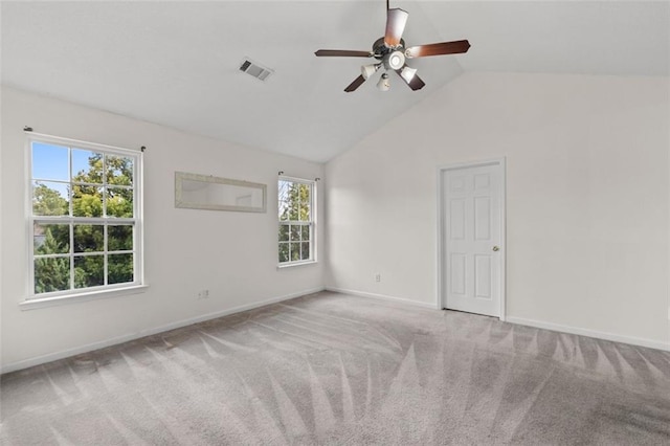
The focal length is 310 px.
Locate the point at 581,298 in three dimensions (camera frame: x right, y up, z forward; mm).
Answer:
(2762, -850, 3479)

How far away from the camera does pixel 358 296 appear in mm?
5328

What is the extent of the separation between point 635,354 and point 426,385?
2219mm

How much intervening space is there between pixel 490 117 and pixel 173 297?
4.61 m

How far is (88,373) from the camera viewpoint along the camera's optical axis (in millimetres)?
2633

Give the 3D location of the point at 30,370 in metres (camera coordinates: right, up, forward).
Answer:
(-2.64, -1.27, 2.69)

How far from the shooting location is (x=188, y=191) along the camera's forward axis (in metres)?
3.89

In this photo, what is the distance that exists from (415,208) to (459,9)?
259 cm

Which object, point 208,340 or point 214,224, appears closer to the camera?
point 208,340

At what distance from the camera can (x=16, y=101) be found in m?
2.68

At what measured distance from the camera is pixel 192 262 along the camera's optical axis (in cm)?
390

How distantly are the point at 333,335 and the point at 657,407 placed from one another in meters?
2.63

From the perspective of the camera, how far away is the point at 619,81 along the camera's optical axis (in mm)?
3277

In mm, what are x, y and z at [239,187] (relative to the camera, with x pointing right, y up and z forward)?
(-1372, 502, 4449)

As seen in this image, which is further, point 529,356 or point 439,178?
point 439,178

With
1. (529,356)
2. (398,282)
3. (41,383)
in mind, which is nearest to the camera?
(41,383)

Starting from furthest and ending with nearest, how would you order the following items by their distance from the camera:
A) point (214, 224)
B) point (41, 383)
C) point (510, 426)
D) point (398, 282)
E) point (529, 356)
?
point (398, 282) > point (214, 224) > point (529, 356) > point (41, 383) > point (510, 426)

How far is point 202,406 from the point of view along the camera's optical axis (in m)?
2.16

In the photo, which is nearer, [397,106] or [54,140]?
[54,140]

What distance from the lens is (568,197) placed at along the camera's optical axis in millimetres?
3539

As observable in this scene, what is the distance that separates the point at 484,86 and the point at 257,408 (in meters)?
4.46

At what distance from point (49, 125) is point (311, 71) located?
100 inches

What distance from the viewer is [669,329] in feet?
10.0
